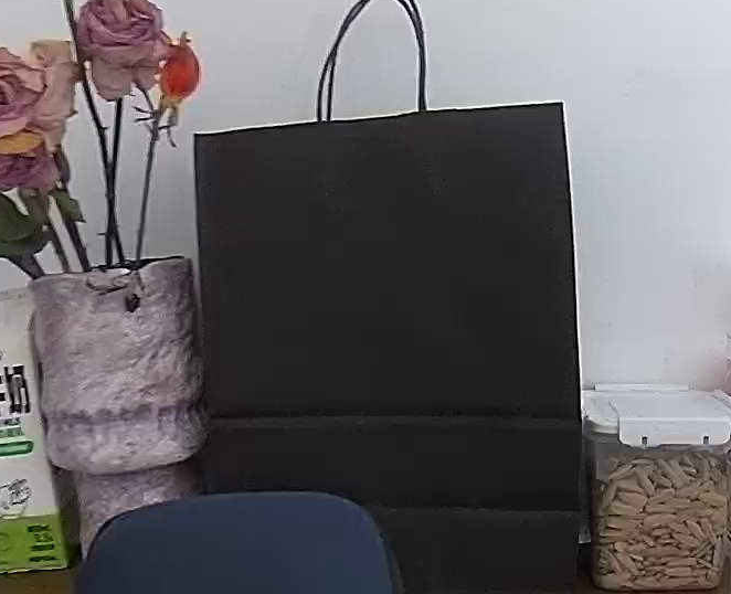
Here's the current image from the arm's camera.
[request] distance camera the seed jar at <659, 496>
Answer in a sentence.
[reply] The seed jar at <659, 496> is at a depth of 20.3 inches.
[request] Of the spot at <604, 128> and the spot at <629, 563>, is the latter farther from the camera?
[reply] No.
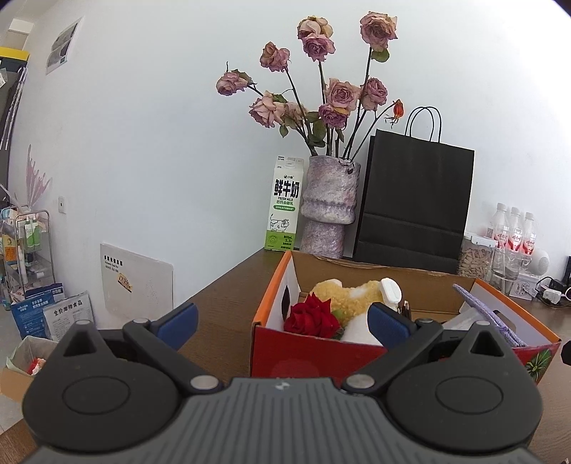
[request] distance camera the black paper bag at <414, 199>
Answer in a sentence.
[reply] The black paper bag at <414, 199> is at a depth of 21.6 inches.
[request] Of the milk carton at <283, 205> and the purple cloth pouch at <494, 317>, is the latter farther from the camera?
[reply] No.
